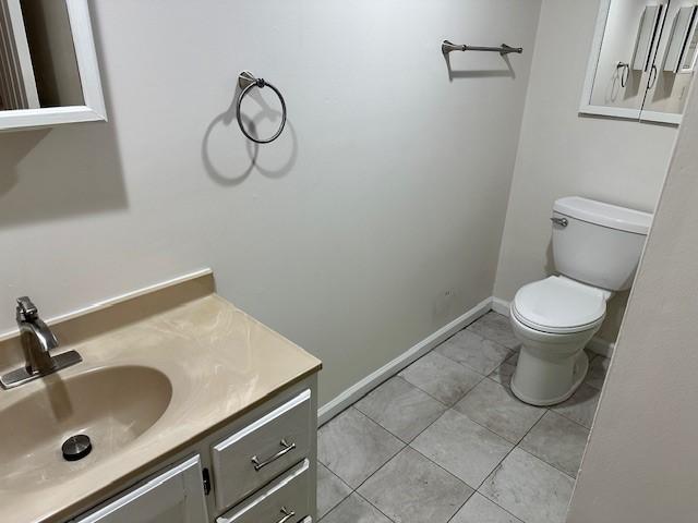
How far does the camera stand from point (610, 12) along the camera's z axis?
7.09 feet

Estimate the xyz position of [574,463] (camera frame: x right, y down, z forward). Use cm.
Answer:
(88, 79, 196)

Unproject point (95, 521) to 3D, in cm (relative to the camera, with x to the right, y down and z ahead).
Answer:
(-43, 45, 86)

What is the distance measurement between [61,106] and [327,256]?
101cm

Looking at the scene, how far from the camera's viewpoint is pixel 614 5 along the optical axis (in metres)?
2.14

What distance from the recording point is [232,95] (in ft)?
4.41

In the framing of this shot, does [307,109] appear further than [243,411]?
Yes

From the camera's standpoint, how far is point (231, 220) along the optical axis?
147 centimetres

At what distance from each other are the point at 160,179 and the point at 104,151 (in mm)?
152

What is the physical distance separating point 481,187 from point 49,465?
211 centimetres

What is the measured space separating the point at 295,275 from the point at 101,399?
0.74 meters

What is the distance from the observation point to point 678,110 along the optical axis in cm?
209

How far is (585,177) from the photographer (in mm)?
2424

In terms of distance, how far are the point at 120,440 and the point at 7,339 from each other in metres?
0.34

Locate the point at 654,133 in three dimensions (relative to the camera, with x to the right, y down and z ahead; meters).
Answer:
(1.33, -0.56, 2.17)

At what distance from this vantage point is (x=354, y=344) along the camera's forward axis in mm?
2121

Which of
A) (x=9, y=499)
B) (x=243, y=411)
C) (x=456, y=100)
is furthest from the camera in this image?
(x=456, y=100)

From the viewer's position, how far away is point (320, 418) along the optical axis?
6.86 feet

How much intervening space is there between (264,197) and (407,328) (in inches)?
45.4

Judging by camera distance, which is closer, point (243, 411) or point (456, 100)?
point (243, 411)

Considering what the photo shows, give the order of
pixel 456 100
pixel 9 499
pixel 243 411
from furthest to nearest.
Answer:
1. pixel 456 100
2. pixel 243 411
3. pixel 9 499

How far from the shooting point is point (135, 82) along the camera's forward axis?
1.16 metres
